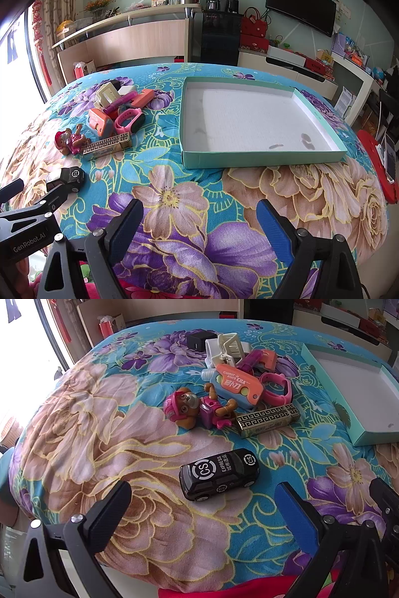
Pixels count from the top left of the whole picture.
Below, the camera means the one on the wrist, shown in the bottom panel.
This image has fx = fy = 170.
Question: Need the farther of the black toy car located at column 219, row 473 and the small black block located at column 199, row 340 from the camera.
a) the small black block
b) the black toy car
Answer: a

Question: Please compute the straight-line distance between the pink wristband located at column 278, row 389 and the orange toy located at column 239, row 388.
a) 7.3 centimetres
b) 15.2 centimetres
Answer: a

Question: What's the camera depth reading for the orange toy located at column 239, row 388?
a) 11.6 centimetres
b) 19.8 centimetres
c) 33.5 centimetres
d) 6.9 centimetres
Answer: b

Question: How far does the camera sit from the cream clip located at column 227, row 349?
a) 11.5 centimetres
b) 22.0 centimetres
c) 6.0 centimetres
d) 42.4 centimetres
Answer: b

